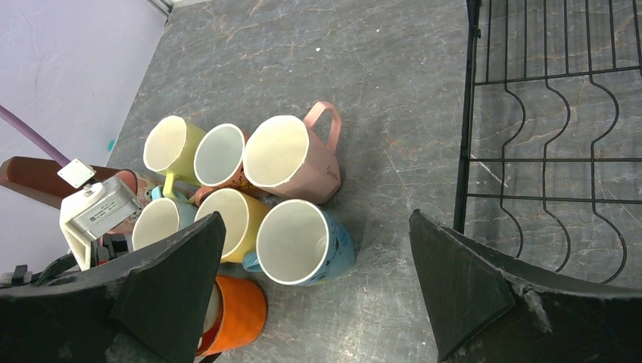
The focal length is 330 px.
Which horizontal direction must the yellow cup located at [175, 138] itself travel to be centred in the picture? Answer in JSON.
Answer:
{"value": "right"}
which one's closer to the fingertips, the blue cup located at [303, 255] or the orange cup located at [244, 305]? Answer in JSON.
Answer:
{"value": "blue cup"}
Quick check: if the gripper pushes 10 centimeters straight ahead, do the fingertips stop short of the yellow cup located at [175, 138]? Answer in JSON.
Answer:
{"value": true}
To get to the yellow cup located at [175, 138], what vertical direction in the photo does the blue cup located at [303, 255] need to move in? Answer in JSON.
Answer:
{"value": "up"}
